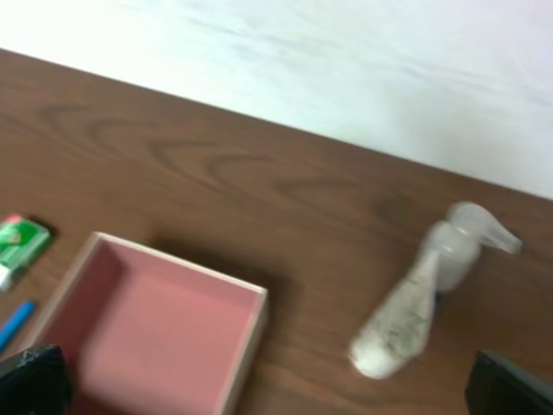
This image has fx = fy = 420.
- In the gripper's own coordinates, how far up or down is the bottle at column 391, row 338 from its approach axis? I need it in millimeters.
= down 132
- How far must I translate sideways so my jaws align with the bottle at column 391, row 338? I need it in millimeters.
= right 96
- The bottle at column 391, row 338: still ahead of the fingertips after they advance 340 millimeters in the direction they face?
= No
